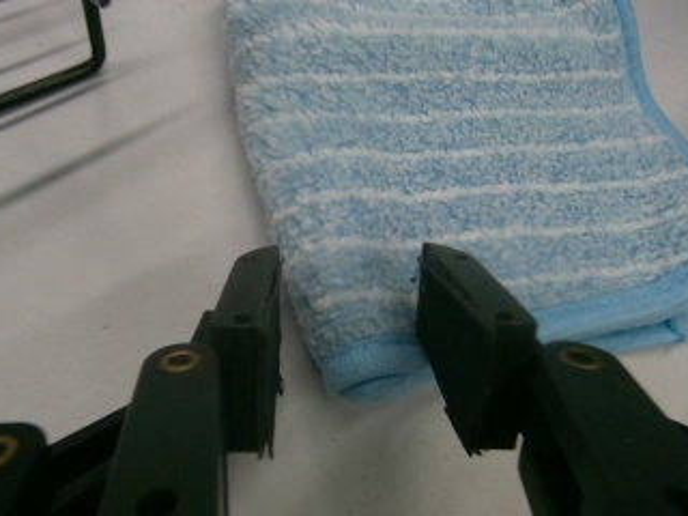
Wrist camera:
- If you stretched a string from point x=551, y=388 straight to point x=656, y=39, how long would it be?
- Around 9.3 inches
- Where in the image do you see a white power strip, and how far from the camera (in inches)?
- No white power strip visible
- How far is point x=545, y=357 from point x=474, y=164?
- Around 3.0 inches
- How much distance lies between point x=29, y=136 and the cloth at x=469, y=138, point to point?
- Around 4.9 inches
